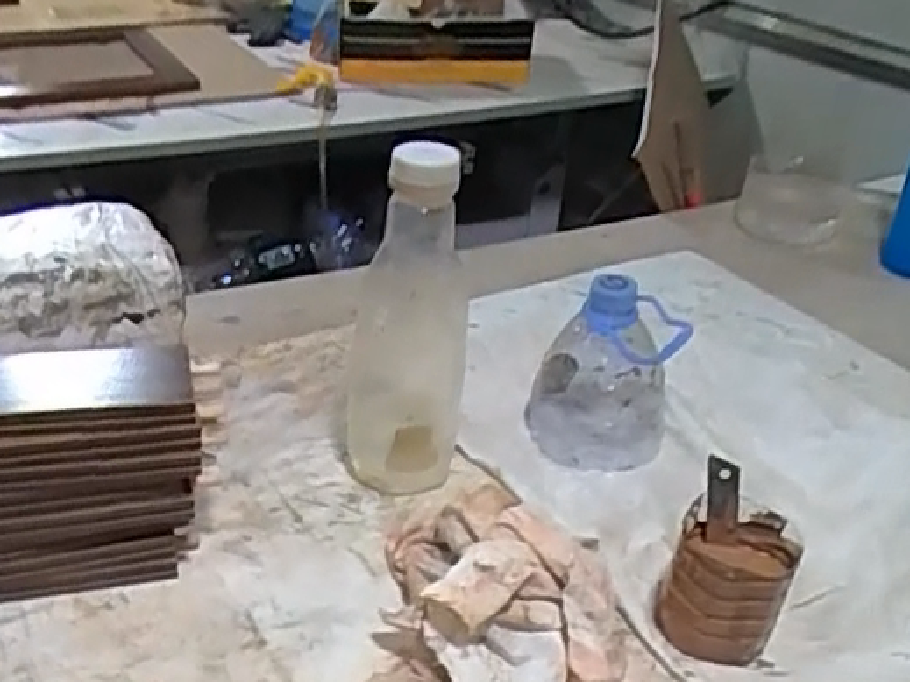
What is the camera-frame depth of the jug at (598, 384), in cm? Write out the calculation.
Edge pixels: (633, 278), (577, 469)
Actual size across the line of sight: about 14.3 cm
Size in the image = sqrt((633 - 577)^2 + (469 - 278)^2) = 199 px
Focal length: about 1000 px
Distance = focal length * actual size / size in the image = 1000 * 14.3 / 199 = 71.9 cm
